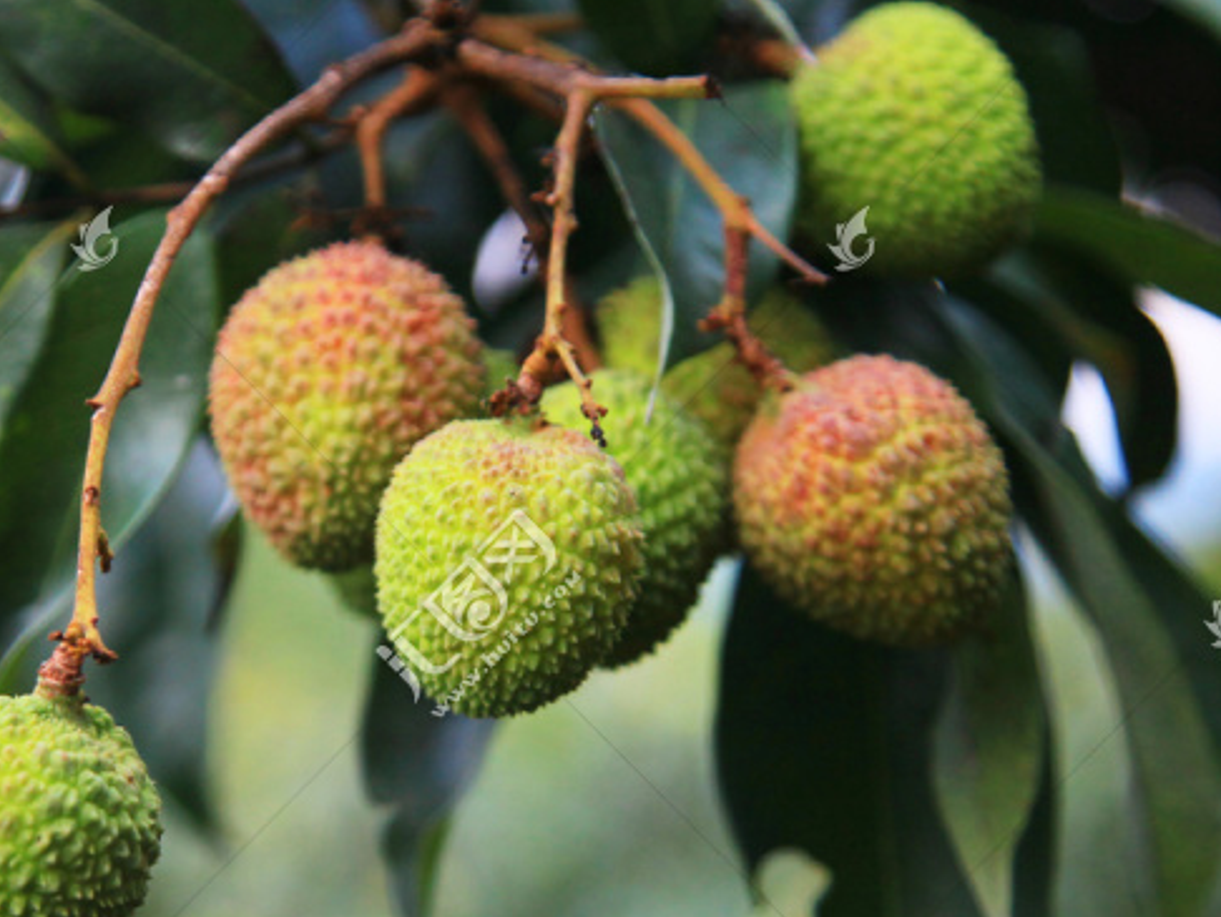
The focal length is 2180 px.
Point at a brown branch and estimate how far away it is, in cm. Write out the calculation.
Location: (144, 312)
Edge pixels: (38, 689), (415, 21)
Size in pixels = √((415 − 38)² + (689 − 21)²) = 767 px
Physical size ≈ 7.4 cm
Depth = focal length × physical size / size in pixels = 2180 × 7.4 / 767 = 21.0 cm
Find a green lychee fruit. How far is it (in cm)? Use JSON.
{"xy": [6, 850], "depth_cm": 19.8}
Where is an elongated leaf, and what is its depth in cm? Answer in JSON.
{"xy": [1119, 636], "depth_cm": 24.9}
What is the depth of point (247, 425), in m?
0.228
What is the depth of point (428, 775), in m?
0.282
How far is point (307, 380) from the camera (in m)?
0.225
